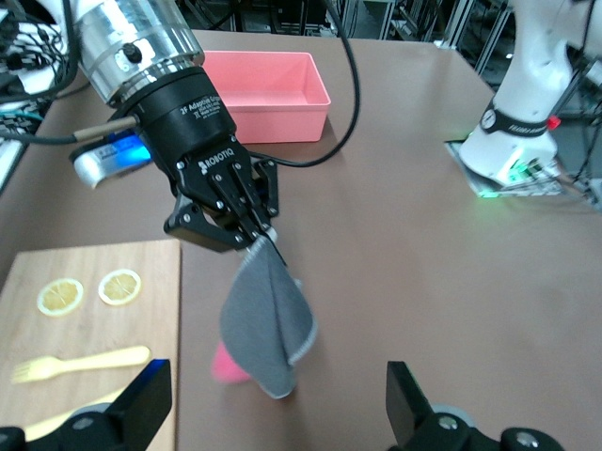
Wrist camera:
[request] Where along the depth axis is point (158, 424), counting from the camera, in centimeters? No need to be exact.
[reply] 13 centimeters
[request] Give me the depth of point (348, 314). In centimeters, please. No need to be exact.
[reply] 59 centimeters
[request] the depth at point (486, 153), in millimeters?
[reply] 833 millimeters
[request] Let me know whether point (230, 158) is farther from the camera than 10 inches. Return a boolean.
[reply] true
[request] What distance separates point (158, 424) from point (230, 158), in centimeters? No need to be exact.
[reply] 25 centimeters
